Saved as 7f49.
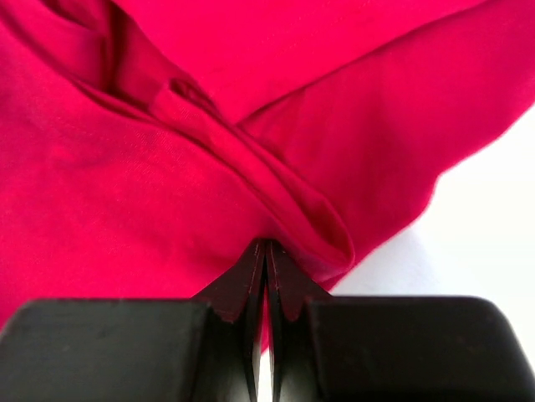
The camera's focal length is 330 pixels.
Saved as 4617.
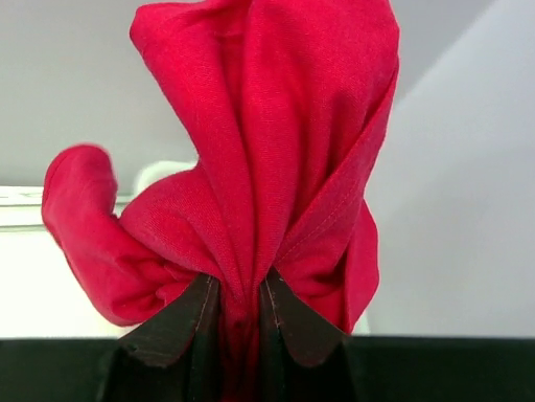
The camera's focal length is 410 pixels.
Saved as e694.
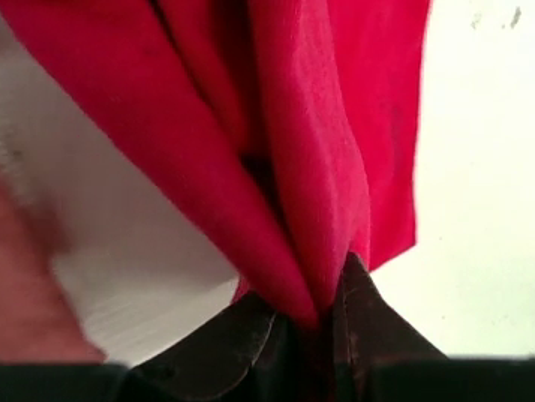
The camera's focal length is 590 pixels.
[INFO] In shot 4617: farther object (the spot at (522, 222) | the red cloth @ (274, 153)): The spot at (522, 222)
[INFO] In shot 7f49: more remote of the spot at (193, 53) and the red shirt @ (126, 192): The red shirt @ (126, 192)
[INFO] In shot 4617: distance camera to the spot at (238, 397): 110 mm
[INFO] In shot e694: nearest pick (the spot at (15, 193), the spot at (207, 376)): The spot at (207, 376)
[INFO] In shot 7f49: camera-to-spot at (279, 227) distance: 135 mm
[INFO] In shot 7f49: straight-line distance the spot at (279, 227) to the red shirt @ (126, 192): 67 mm
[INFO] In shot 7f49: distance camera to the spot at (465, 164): 142 mm
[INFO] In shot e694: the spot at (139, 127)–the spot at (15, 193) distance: 139 mm
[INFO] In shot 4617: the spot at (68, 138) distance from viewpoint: 420 mm
